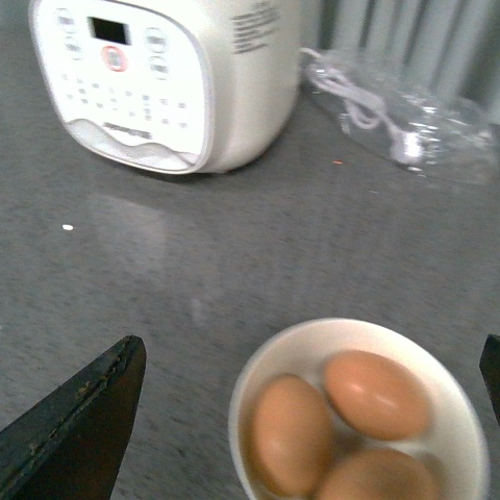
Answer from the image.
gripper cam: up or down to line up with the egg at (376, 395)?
Down, in its own frame.
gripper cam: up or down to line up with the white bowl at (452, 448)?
Down, in its own frame.
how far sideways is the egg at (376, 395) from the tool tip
Something like 4.6 cm right.
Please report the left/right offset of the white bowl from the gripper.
Something like 8.0 cm right.
